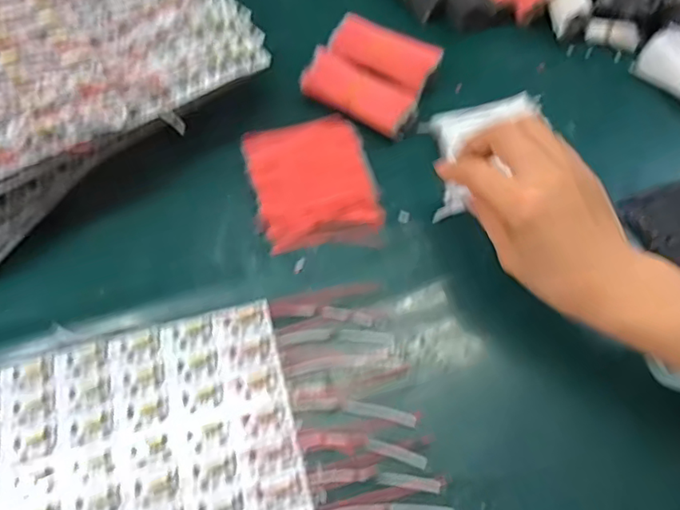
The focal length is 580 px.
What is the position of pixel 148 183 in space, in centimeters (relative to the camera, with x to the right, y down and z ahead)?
(-15.2, -5.7, 46.2)

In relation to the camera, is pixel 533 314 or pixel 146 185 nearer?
pixel 533 314

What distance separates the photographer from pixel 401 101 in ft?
1.49

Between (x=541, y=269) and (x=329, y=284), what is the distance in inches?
5.67

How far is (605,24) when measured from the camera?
49.8cm

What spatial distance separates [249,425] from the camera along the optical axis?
14.50 inches

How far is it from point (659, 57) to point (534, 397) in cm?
29.8

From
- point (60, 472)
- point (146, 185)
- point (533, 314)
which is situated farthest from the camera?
point (146, 185)

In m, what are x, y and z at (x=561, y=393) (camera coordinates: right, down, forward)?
(0.142, 0.089, 0.377)

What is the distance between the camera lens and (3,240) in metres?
0.40

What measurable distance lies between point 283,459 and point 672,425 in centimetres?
24.1

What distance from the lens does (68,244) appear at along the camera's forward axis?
0.43 metres

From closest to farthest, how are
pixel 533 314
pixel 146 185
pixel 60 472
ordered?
pixel 60 472
pixel 533 314
pixel 146 185

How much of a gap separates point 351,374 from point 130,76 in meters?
0.25

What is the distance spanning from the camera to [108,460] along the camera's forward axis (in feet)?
1.18

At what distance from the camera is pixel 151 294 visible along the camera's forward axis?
15.97 inches

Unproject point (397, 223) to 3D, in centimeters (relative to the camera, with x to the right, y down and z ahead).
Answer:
(4.3, -2.3, 43.1)

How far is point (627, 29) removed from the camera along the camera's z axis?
0.49 metres

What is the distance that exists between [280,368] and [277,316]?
3.6 centimetres

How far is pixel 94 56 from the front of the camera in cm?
39.9

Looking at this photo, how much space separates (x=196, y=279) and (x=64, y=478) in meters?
0.15

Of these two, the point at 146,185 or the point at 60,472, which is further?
the point at 146,185

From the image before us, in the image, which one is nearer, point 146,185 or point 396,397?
point 396,397
